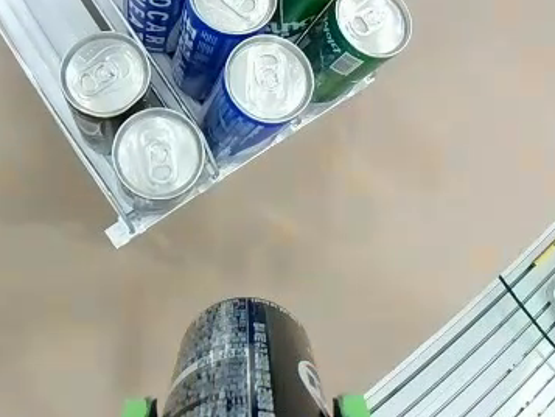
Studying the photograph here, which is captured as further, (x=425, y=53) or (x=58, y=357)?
(x=425, y=53)

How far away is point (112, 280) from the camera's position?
0.414 meters

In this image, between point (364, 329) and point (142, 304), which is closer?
point (142, 304)

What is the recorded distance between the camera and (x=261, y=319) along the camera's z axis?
172mm

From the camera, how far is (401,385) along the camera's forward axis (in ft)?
2.001

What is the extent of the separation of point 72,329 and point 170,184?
172mm

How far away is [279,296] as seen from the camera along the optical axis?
1.466 feet

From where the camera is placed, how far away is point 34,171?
1.330ft

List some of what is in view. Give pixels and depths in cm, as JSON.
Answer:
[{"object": "Pepsi can", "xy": [243, 409], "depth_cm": 11.7}]

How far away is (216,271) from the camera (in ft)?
1.429

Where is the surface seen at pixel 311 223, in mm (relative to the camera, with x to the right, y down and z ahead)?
(28, 12, 460)

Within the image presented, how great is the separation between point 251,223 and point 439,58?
0.242 meters

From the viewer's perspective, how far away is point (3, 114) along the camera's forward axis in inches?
15.83

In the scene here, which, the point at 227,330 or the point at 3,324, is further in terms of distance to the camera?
the point at 3,324

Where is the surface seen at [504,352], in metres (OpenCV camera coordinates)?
(0.288, 0.176, 0.653)

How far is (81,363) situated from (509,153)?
434 mm

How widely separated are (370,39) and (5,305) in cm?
32.4

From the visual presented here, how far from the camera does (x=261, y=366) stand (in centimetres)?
13.9
